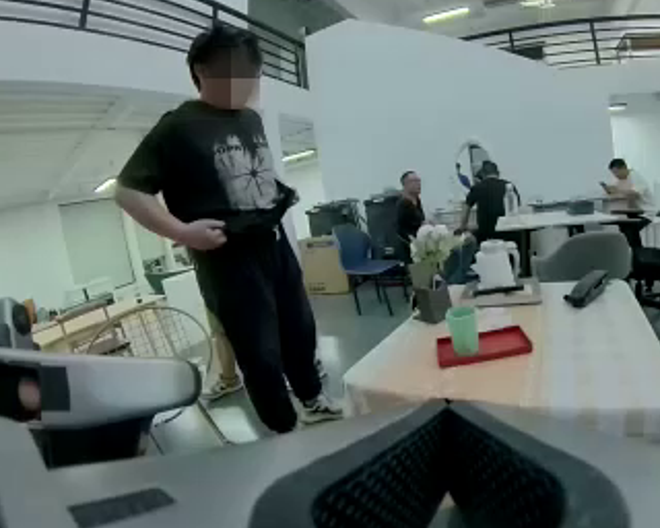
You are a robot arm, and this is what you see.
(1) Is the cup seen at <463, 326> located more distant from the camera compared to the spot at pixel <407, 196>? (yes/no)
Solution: No
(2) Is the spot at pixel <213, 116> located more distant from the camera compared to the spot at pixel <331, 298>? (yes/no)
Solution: No
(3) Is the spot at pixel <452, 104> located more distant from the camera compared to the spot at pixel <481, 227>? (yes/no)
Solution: Yes
